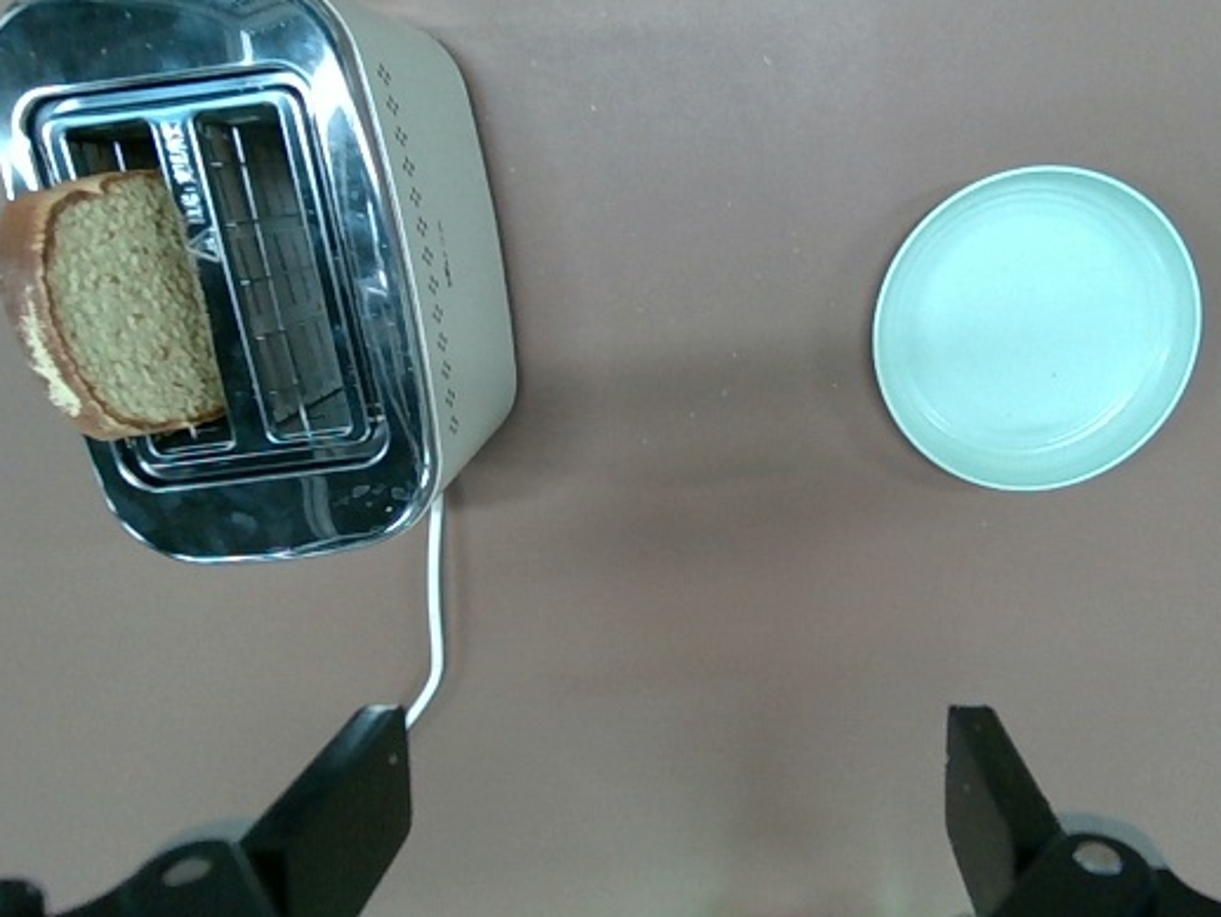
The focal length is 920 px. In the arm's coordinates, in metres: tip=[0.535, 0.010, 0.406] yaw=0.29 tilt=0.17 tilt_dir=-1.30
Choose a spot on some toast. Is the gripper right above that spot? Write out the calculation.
Toast: pixel (126, 300)
Where the gripper would land: (723, 308)
Offset right in the picture ≈ -0.235 m
Offset up in the picture ≈ 0.045 m
Picture right, in the arm's axes = (cos(yaw), sin(yaw)) = (cos(0.29), sin(0.29)) = (0.958, 0.286)
Picture up, in the arm's axes = (-sin(yaw), cos(yaw)) = (-0.286, 0.958)
Move = offset right · picture right + offset up · picture up = -0.235 · (0.958, 0.286) + 0.045 · (-0.286, 0.958) = (-0.238, -0.024) m
New position = tip + move = (0.535, 0.010) + (-0.238, -0.024) = (0.297, -0.014) m
Length of the move = √((-0.238)² + (-0.024)²) = 0.239 m
Lined up (within 0.02 m)? 0.239 ≥ 0.02, so no
